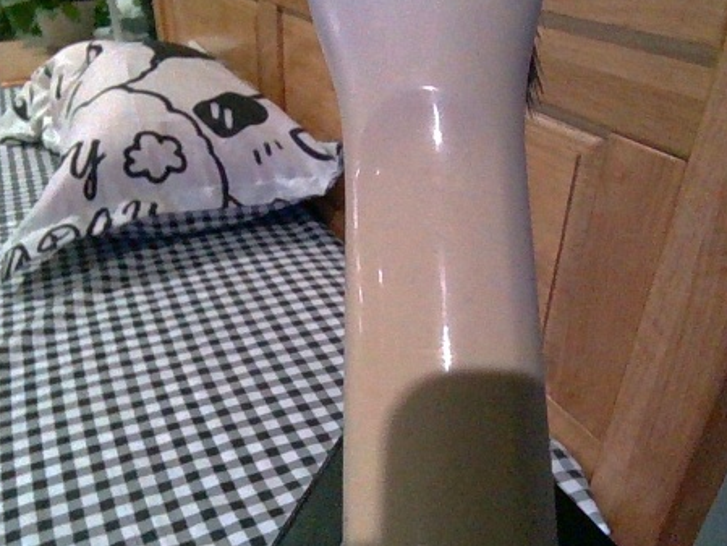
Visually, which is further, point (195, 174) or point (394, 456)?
point (195, 174)

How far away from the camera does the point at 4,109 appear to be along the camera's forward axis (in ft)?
4.26

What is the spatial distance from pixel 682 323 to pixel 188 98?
620 mm

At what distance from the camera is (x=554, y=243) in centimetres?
48.3

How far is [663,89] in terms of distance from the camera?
0.38 m

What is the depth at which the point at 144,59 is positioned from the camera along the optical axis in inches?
33.43

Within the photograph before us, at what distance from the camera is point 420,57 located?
0.09 meters

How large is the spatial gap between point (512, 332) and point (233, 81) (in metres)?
0.85

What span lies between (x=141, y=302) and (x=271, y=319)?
147 millimetres

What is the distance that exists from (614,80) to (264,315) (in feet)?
1.36

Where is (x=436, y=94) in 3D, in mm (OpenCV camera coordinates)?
(9, -23, 83)

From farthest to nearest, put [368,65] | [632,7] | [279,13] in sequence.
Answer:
[279,13], [632,7], [368,65]

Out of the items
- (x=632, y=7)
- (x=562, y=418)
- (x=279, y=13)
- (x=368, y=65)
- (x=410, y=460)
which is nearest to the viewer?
(x=410, y=460)

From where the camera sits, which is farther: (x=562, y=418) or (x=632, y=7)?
(x=562, y=418)

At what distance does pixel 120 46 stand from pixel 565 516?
0.95 metres

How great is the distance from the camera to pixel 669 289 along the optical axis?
39.2 centimetres

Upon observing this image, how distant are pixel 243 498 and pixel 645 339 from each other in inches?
11.94

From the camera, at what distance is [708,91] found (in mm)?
347

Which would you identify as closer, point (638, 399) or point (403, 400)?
point (403, 400)

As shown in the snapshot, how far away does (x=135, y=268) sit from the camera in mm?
766

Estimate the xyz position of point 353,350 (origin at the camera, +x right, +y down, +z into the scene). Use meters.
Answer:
(-0.001, 0.009, 0.076)

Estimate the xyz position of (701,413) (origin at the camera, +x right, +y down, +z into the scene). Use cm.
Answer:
(20.7, 8.6, 38.6)

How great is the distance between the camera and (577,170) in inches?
17.67
